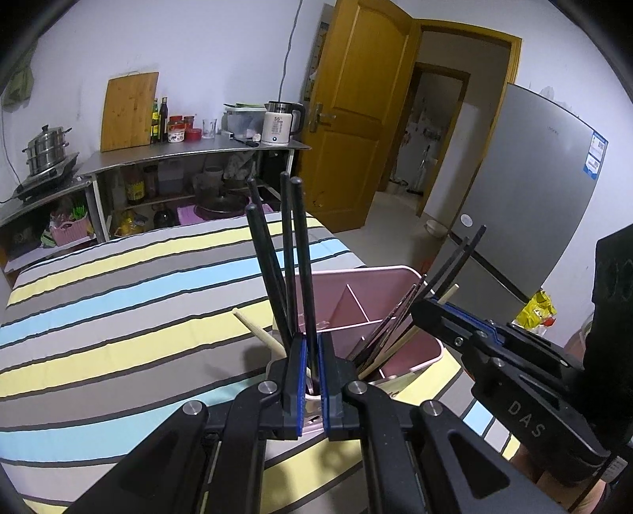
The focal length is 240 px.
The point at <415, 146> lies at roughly 3.1 metres from the camera.
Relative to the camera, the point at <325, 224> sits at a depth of 1.8 metres.
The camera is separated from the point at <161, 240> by 0.4 metres.
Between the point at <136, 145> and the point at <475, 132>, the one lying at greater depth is the point at <475, 132>.
